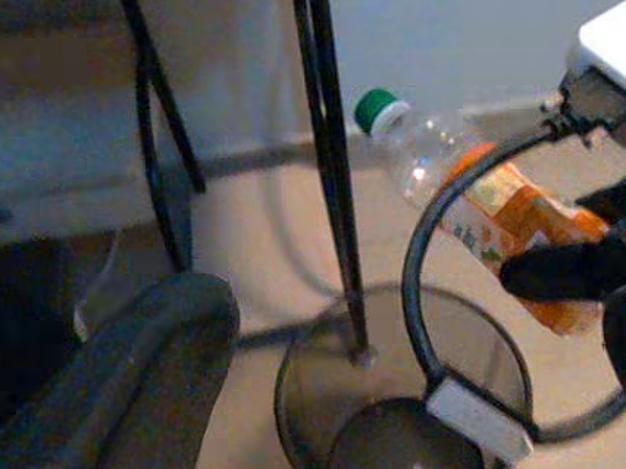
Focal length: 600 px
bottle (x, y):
<494, 199>
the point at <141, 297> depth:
84 mm
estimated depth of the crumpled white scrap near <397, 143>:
not in the image
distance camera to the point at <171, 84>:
907 mm
